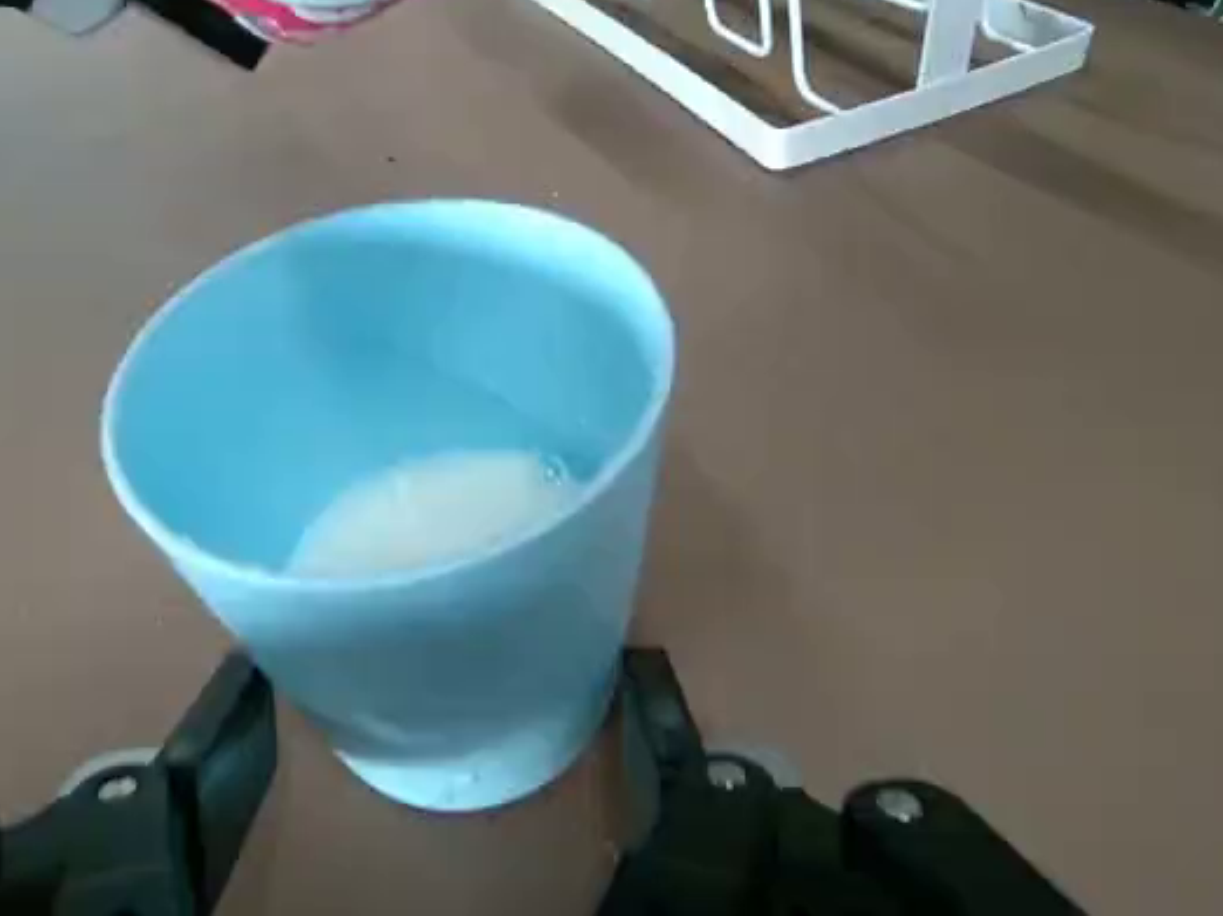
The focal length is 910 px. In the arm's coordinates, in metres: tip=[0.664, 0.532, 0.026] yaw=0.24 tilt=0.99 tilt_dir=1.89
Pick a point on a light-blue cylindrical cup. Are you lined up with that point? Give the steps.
Light-blue cylindrical cup: pixel (369, 340)
Going straight down, the gripper lands at: (473, 732)
Error right in the picture ≈ -0.010 m
Error up in the picture ≈ 0.040 m
Picture right, in the arm's axes = (cos(yaw), sin(yaw)) = (cos(0.24), sin(0.24)) = (0.971, 0.238)
Picture up, in the arm's axes = (-sin(yaw), cos(yaw)) = (-0.238, 0.971)
Move = error right · picture right + error up · picture up = -0.010 · (0.971, 0.238) + 0.040 · (-0.238, 0.971) = (-0.019, 0.036) m
Goal = tip + move = (0.664, 0.532) + (-0.019, 0.036) = (0.645, 0.568) m
Length of the move = √((-0.019)² + 0.036²) = 0.041 m
Lined up (within 0.02 m)? 0.041 ≥ 0.02, so no
